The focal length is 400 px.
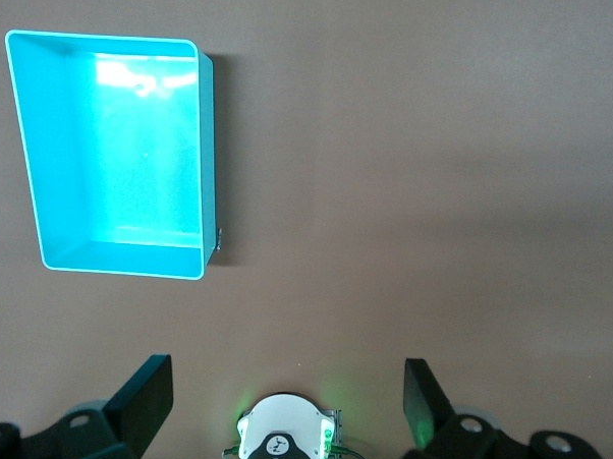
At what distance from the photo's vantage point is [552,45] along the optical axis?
0.55m

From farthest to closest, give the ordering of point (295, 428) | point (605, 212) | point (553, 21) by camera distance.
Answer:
point (295, 428) > point (605, 212) > point (553, 21)

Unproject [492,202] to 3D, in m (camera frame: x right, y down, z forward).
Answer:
(0.298, -0.044, 0.624)

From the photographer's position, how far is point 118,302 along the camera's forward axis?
2.325ft

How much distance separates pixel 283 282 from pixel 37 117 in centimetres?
43.5

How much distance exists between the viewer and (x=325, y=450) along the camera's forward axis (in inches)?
29.14

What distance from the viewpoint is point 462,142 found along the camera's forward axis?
1.965ft

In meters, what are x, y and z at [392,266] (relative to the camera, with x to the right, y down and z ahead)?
(0.146, 0.062, 0.665)

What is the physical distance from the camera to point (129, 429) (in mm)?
118

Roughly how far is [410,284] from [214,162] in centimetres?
38.3

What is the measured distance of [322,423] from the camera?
74.9 cm

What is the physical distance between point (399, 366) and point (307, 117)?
474 millimetres

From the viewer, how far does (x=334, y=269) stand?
671mm

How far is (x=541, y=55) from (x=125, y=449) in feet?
2.21

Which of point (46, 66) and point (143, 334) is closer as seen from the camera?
point (46, 66)

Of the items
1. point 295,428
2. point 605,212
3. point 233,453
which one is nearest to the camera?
point 605,212

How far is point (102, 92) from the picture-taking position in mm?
602

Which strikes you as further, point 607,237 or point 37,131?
point 607,237

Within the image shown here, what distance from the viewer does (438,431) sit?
0.11m

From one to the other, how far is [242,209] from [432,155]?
0.31 metres

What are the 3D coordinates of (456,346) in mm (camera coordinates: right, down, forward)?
(272, 212, 706)

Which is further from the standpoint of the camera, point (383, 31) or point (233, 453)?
point (233, 453)

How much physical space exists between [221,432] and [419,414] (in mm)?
773
